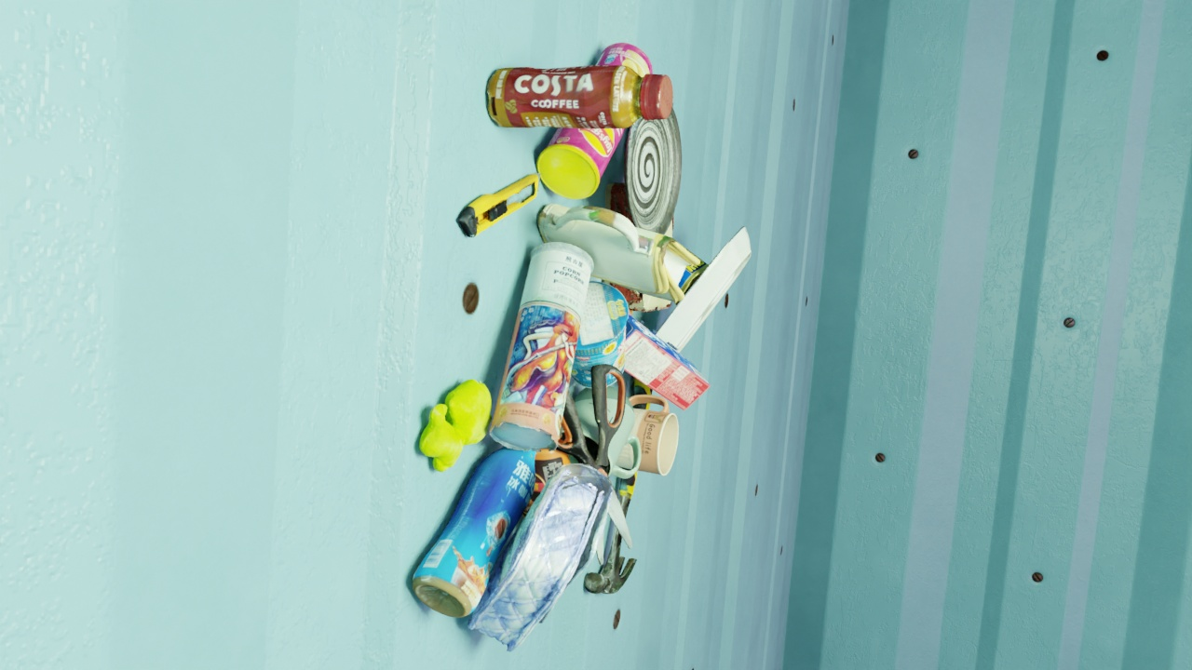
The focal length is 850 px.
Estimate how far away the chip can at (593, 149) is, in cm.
98.1
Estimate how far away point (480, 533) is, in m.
0.817
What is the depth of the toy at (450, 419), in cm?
81.0
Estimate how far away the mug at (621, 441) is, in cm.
104.9
